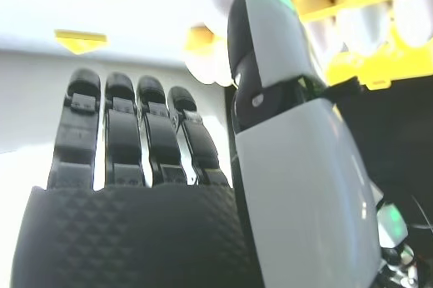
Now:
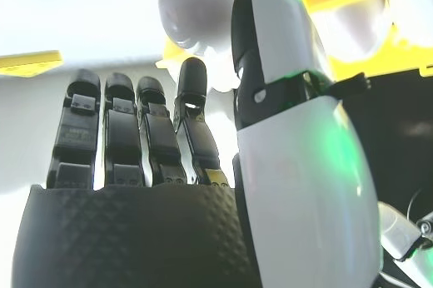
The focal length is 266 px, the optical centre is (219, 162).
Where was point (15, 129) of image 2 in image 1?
[49, 96]
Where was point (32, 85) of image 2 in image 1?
[68, 64]
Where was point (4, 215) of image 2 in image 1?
[28, 164]
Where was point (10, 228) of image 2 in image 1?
[31, 177]
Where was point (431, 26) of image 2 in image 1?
[360, 36]
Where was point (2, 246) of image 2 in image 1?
[21, 191]
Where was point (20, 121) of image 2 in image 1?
[54, 91]
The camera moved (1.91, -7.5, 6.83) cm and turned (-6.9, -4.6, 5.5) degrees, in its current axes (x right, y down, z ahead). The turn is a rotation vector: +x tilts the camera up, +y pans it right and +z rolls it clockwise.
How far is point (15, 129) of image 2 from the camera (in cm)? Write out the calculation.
Same point in image 1: (49, 96)
Lens distortion: too large to triangulate
Depth ≈ 29.5 cm
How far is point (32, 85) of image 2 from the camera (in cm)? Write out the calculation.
Same point in image 1: (68, 64)
Lens distortion: too large to triangulate
Depth ≈ 30.6 cm
